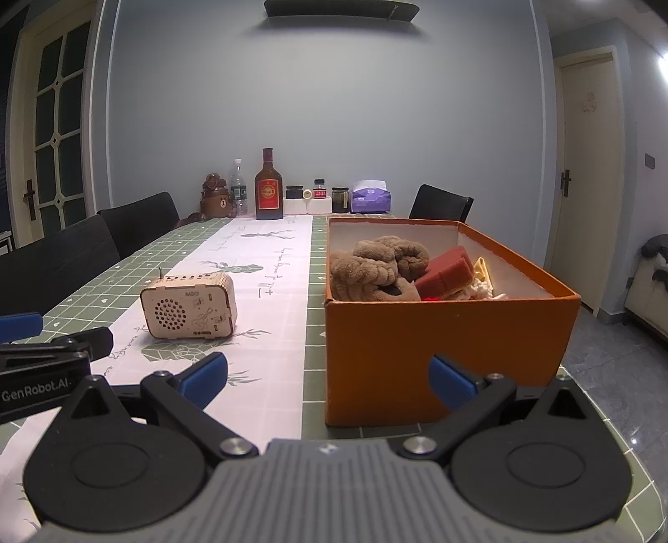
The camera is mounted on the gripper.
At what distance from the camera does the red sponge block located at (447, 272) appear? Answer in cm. 32.8 cm
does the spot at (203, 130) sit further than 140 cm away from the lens no
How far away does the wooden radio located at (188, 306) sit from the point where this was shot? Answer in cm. 34.0 cm
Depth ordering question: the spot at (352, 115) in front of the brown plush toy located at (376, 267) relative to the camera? no
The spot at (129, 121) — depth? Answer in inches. 40.7 in
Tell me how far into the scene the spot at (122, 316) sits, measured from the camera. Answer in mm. 405 mm
